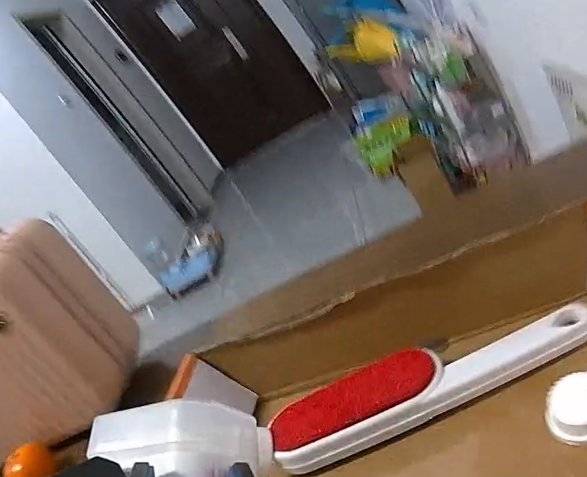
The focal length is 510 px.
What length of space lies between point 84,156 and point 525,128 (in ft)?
7.852

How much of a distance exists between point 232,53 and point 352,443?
183.29 inches

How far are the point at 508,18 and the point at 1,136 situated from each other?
2509 mm

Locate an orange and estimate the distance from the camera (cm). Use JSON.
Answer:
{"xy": [27, 460], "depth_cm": 47.2}

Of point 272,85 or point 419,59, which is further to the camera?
point 272,85

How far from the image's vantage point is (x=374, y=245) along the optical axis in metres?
0.561

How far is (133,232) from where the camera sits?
300.3 centimetres

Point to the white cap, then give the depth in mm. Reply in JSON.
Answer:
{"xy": [579, 405], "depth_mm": 245}

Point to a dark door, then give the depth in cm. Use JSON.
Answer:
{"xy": [209, 54], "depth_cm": 455.4}

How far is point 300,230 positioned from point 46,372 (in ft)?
8.025

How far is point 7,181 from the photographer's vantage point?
8.661ft

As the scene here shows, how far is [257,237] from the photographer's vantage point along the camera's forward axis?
3.196 metres

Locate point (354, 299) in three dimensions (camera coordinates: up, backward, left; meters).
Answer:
(-0.042, -0.366, -0.044)

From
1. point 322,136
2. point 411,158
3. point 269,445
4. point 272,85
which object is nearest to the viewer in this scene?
point 269,445

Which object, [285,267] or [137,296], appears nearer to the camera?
[285,267]

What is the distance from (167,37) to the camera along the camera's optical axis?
14.667 feet

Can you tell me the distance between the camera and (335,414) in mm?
325

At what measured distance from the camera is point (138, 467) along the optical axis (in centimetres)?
11.5

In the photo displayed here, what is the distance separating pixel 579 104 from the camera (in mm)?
1168

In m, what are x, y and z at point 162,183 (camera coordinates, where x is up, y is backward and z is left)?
(0.424, -3.758, 0.949)
